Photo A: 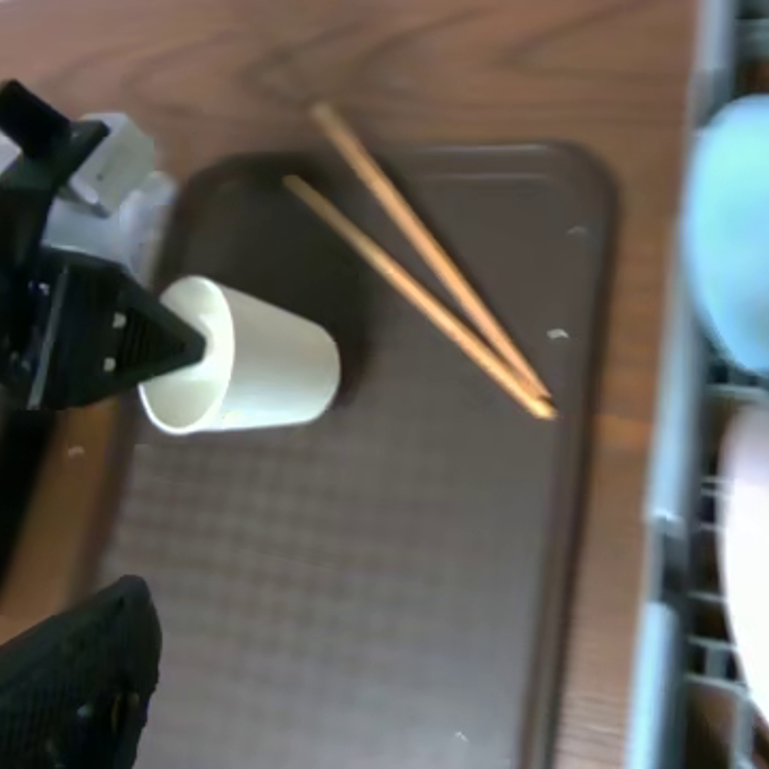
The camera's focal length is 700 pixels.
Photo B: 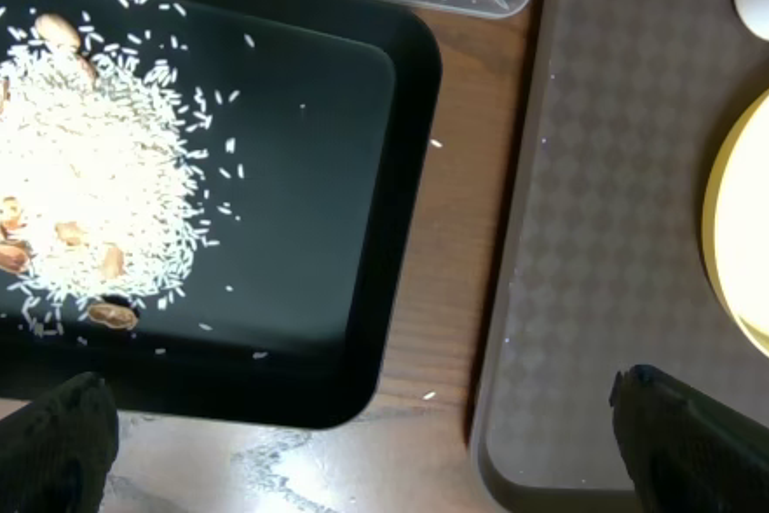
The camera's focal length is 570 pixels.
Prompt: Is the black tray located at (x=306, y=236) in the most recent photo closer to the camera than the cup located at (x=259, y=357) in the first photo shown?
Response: yes

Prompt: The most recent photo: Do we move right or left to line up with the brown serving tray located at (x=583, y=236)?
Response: right

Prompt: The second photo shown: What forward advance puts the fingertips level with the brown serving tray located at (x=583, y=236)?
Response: 19.7 centimeters

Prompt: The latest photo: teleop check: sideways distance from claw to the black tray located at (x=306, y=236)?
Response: 2.6 centimeters to the left

